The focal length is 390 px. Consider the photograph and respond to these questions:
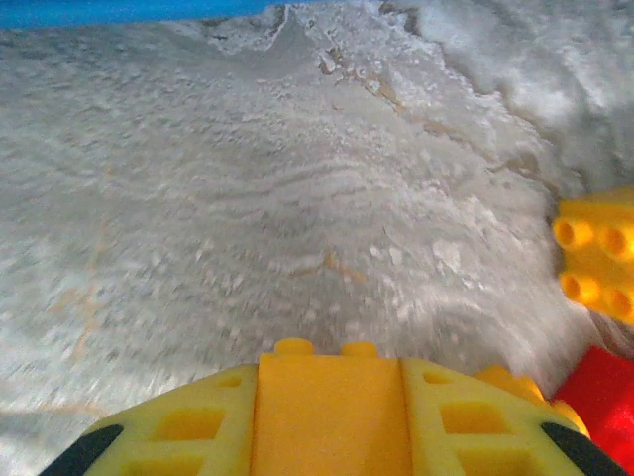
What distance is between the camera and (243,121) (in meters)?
0.101

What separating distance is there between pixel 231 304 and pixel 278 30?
7.3cm

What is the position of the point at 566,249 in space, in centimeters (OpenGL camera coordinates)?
(7.1, -0.3, -11.3)

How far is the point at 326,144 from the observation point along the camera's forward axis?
0.342 ft

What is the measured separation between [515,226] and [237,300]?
84mm

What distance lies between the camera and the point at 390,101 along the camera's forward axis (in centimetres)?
10.5

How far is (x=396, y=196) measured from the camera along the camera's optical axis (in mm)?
109

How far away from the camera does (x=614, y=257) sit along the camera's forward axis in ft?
0.305

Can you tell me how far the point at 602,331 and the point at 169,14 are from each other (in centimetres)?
15.4

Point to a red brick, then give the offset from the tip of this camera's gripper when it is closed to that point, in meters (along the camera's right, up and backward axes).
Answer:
(604, 398), offset (0.080, -0.011, -0.017)

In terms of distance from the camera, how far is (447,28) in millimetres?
104

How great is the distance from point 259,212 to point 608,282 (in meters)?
0.093

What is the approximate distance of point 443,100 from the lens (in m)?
0.107

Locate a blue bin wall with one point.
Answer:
(120,11)

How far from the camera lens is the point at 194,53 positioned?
97 millimetres

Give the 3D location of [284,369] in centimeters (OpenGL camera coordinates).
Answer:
(-0.8, -2.7, -8.2)

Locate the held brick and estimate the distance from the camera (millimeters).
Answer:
[327,417], 76 millimeters
